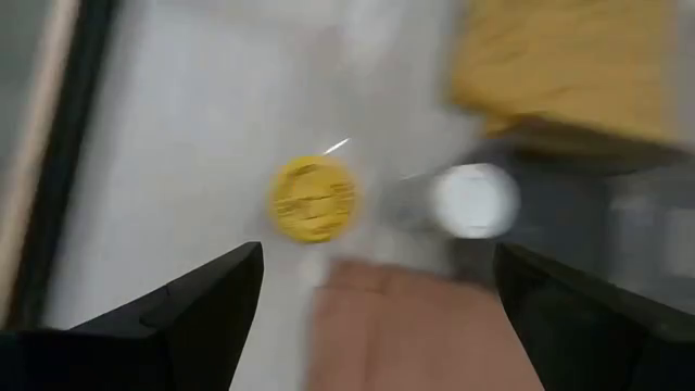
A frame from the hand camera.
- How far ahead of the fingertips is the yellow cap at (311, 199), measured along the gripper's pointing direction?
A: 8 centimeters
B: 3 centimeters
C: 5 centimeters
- A
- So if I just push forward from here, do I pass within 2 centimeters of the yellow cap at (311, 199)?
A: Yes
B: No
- B
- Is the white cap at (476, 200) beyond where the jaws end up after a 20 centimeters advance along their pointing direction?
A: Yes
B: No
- B
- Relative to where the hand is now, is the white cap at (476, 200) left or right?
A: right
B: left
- A
